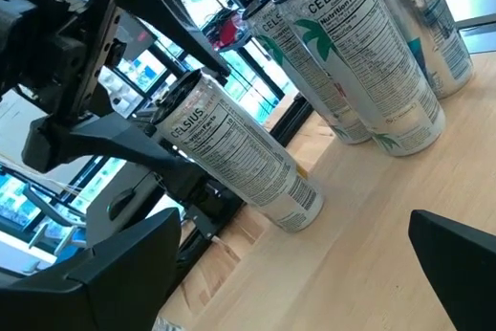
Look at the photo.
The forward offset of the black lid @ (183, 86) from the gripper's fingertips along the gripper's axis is 5 inches.
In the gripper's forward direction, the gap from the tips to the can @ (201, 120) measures 4 inches.
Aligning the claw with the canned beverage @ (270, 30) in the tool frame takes 1 inch left and 3 inches up.
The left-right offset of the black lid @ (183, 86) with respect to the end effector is 3 inches left.
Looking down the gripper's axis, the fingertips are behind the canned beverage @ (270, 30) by 6 inches.
